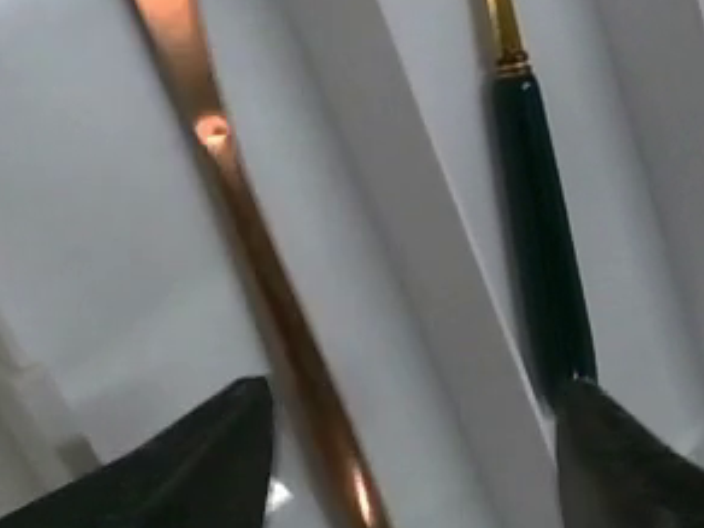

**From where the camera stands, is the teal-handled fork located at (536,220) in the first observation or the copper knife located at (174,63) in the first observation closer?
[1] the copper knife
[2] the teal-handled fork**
1

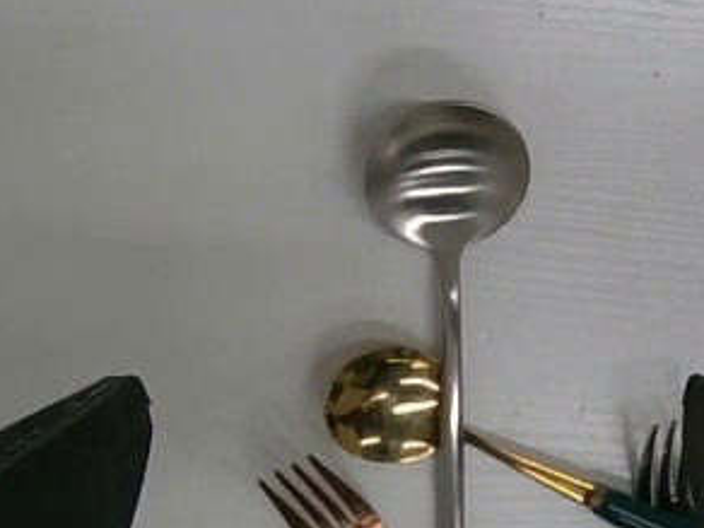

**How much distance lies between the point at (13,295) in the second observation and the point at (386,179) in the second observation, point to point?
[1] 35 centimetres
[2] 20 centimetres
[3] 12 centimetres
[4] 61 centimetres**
3

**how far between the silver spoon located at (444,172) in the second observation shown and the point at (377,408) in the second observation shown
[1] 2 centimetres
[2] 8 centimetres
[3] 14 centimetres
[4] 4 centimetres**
2

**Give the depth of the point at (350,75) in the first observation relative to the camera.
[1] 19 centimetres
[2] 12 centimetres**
1

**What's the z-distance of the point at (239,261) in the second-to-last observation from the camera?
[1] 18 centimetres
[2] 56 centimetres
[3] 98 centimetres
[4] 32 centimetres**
1

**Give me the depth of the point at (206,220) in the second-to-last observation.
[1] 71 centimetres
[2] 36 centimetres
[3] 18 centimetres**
3

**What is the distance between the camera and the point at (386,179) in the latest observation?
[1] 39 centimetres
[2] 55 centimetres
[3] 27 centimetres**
3

